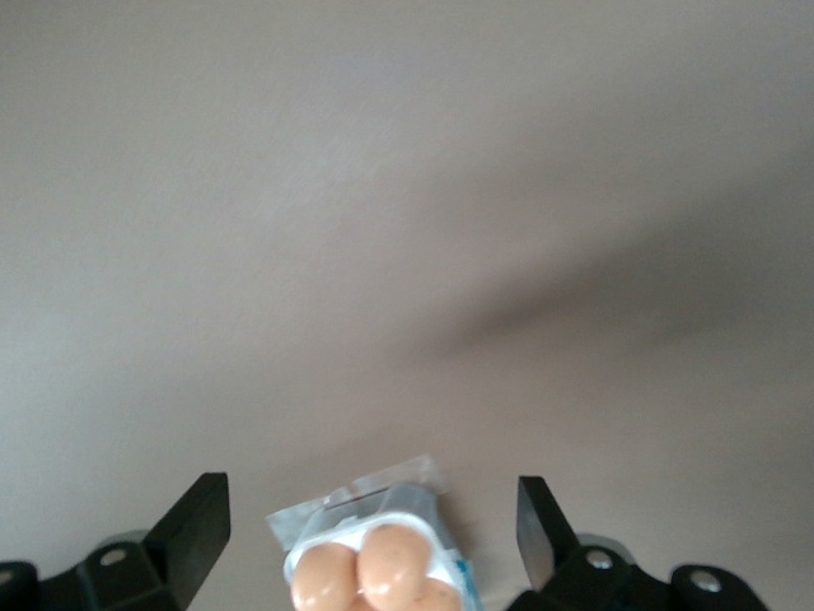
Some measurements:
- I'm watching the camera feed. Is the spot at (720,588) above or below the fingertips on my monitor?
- below
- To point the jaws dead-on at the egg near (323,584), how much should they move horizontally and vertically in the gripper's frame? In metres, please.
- left: 0.039 m, then down: 0.116 m
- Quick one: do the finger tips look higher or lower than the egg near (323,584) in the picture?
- higher
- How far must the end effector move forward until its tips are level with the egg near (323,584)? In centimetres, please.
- 11.0 cm
